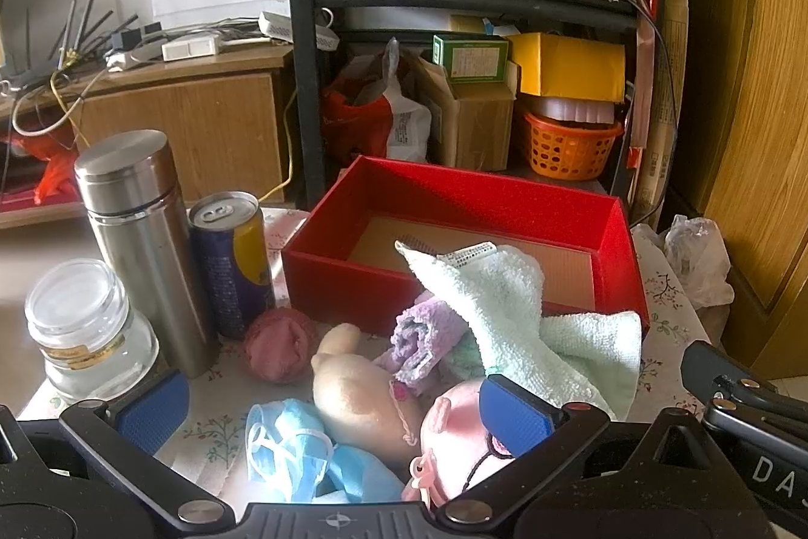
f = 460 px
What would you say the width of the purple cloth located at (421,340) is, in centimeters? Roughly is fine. 3 centimeters
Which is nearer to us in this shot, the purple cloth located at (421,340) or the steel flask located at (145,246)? the purple cloth
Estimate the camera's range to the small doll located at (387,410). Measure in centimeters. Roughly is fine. 23 centimeters
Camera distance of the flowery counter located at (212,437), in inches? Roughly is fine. 12 inches
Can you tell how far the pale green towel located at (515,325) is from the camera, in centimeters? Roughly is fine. 20 centimeters
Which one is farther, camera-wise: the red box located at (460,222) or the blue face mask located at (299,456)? the red box
